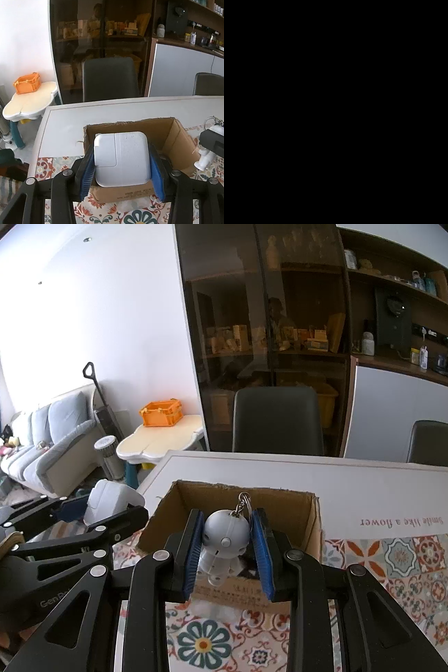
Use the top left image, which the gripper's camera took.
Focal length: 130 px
Would you say the open cardboard box at column 176, row 138 sits under 0.1 meters away from the camera? (Y/N)
Answer: N
How far away does the white power adapter at column 121, row 157 sit from the point where this was shot? Answer in metres. Use a full sentence.
Answer: The camera is separated from the white power adapter at column 121, row 157 by 0.093 meters.
Let me know the depth of the point at column 211, row 168. Answer in metres. Use a full sentence.
Answer: The z-distance from the camera to the point at column 211, row 168 is 0.328 meters.
What's the distance from my viewpoint to the point at column 140, row 49? Answer in metres. Use a full sentence.
Answer: The depth of the point at column 140, row 49 is 1.148 meters.
How far from the camera would you say the point at column 104, row 93 is? Answer in metres. Use a full sentence.
Answer: The distance from the camera to the point at column 104, row 93 is 0.902 meters.
For this image, is the camera closer to the point at column 23, row 76 or not, when compared with the point at column 98, row 172? (Y/N)
Answer: N
